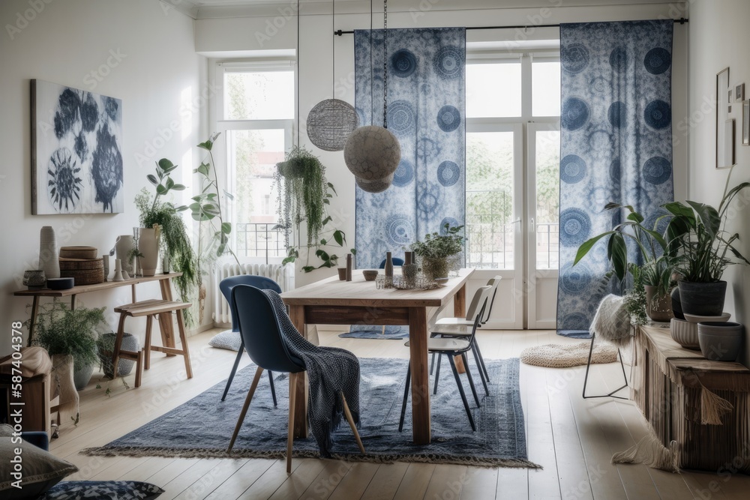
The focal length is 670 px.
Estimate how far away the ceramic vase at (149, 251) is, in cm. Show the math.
Opposite edges: (150, 227), (147, 276)
Real size ≈ 37.6 cm
Size in pixels = √((150 - 147)² + (276 - 227)²) = 49 px
Distance from the camera = focal length × real size / size in pixels = 670 × 37.6 / 49 = 514.1 cm
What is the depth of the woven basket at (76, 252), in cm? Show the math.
Opposite edges: (59, 252), (97, 252)
Real size ≈ 26.2 cm
Size in pixels = 97 - 59 = 38 px
Distance from the camera = focal length × real size / size in pixels = 670 × 26.2 / 38 = 461.9 cm
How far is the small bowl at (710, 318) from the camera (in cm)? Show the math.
Opposite edges: (685, 318), (730, 317)
Real size ≈ 22.3 cm
Size in pixels = √((730 - 685)² + (318 - 317)²) = 45 px
Distance from the camera = focal length × real size / size in pixels = 670 × 22.3 / 45 = 332.0 cm
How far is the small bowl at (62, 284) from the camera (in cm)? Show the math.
Opposite edges: (46, 284), (74, 283)
Real size ≈ 17.7 cm
Size in pixels = √((74 - 46)² + (284 - 283)²) = 28 px
Distance from the camera = focal length × real size / size in pixels = 670 × 17.7 / 28 = 423.5 cm
